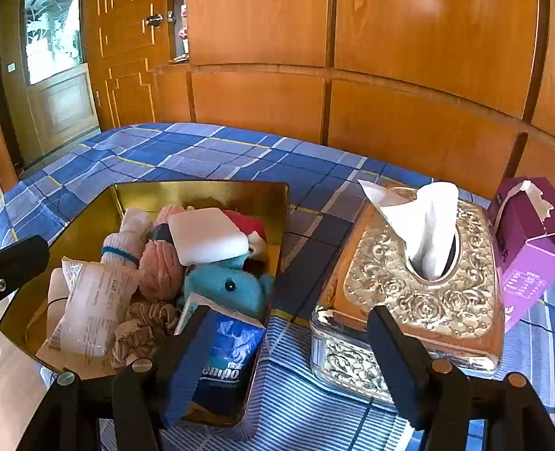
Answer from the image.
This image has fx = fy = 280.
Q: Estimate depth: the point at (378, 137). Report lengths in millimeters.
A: 500 millimetres
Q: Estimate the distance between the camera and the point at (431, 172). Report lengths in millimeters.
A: 475 millimetres
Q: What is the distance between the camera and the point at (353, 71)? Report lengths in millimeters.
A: 453 millimetres
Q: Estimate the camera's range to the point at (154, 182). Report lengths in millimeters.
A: 363 millimetres
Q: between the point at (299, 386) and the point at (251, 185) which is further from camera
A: The point at (251, 185)
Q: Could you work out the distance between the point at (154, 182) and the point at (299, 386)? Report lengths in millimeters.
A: 314 millimetres
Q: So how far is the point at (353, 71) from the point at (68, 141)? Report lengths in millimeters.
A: 3516 millimetres
